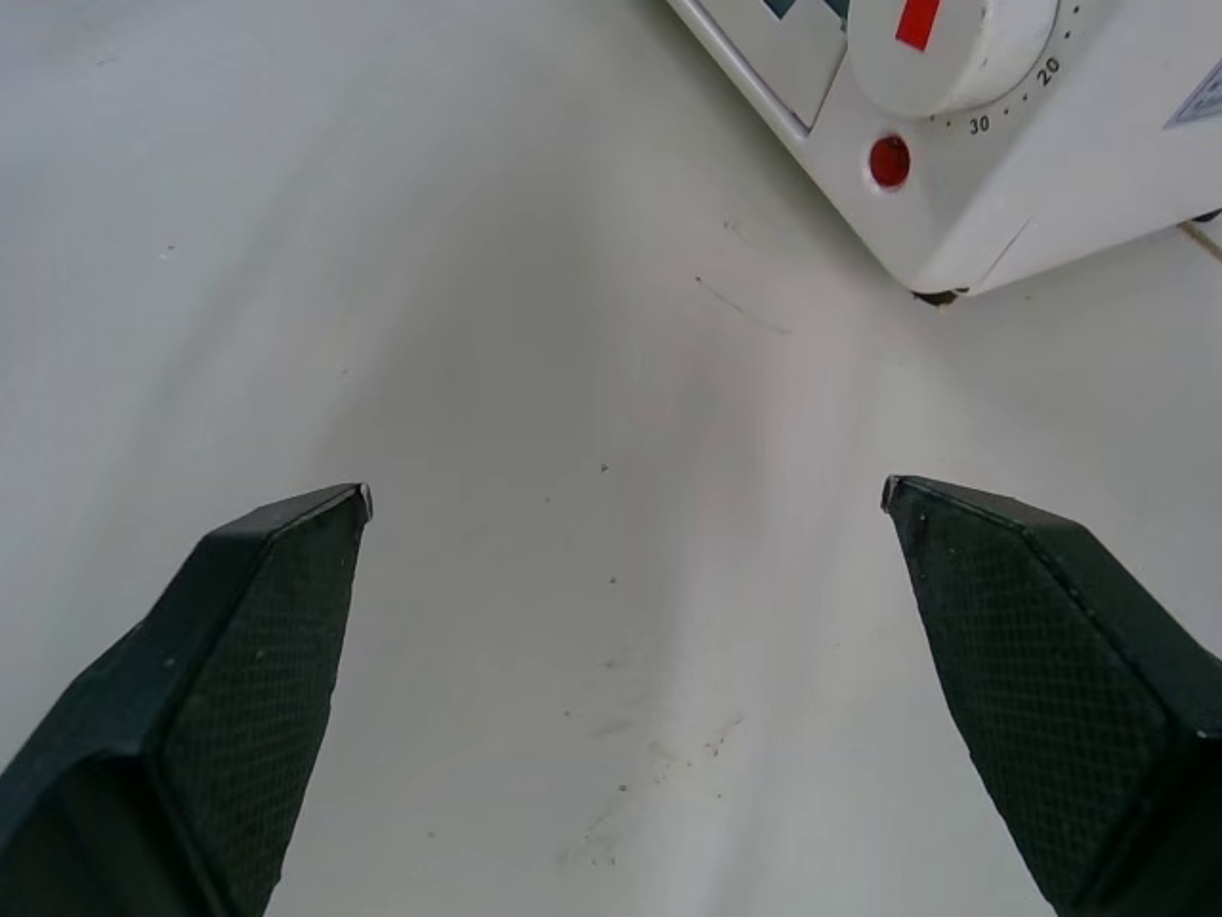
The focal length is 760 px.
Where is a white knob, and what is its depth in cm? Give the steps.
Position in the image: (949, 42)
Edge pixels: (850, 59), (1035, 59)
Size in pixels = 1035 - 850 = 185 px
Real size ~ 3.5 cm
Distance from the camera = focal length * real size / size in pixels = 760 * 3.5 / 185 = 14.4 cm
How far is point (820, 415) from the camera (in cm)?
19.9
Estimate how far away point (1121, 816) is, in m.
0.060
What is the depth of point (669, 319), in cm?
20.3
